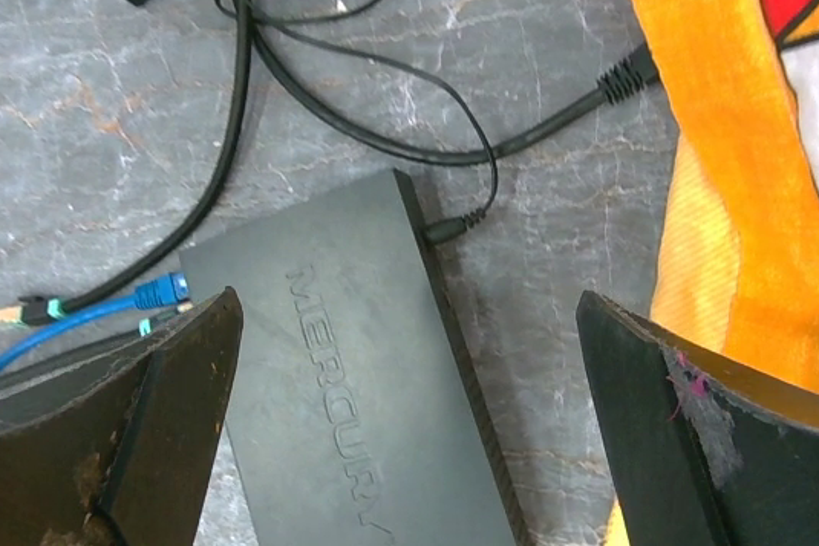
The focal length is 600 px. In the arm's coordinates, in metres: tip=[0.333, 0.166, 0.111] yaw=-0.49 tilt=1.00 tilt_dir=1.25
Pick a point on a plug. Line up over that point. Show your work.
Plug: at (161, 294)
Spot straight below the gripper: (473, 302)
Offset right in the picture ≈ -0.134 m
Offset up in the picture ≈ 0.005 m
Picture right, in the arm's axes = (cos(yaw), sin(yaw)) = (cos(-0.49), sin(-0.49)) = (0.882, -0.471)
Picture up, in the arm's axes = (-sin(yaw), cos(yaw)) = (0.471, 0.882)
Move = offset right × picture right + offset up × picture up = -0.134 × (0.882, -0.471) + 0.005 × (0.471, 0.882) = (-0.116, 0.068) m
Goal = tip + move = (0.333, 0.166) + (-0.116, 0.068) = (0.217, 0.234) m
Length of the move = √((-0.116)² + 0.068²) = 0.134 m
Lined up before moving (within 0.02 m)? 0.134 ≥ 0.02, so no
